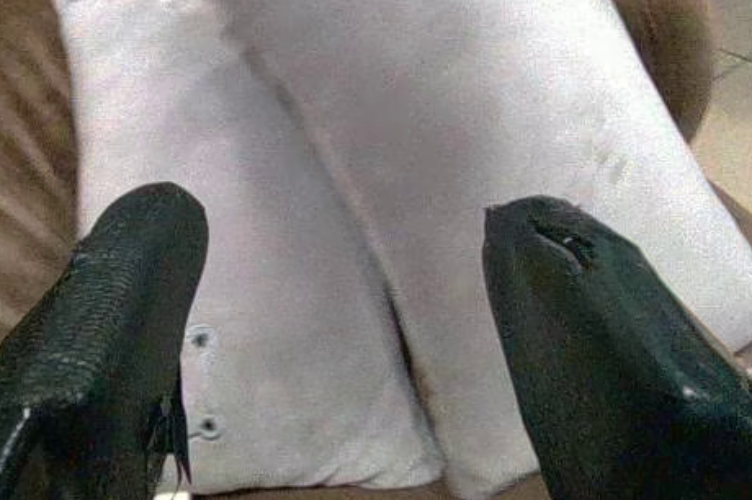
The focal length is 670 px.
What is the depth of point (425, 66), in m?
0.469
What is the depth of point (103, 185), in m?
0.500
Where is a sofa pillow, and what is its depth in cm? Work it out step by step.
Pixel: (435, 28)
Endpoints: (360, 221), (646, 76)
Apparent span = sqrt((646 - 360)^2 + (221 - 76)^2) = 321 px
Real span ≈ 23.3 cm
Distance = focal length * real span / apparent span = 670 * 23.3 / 321 = 48.6 cm
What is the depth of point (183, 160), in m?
0.486
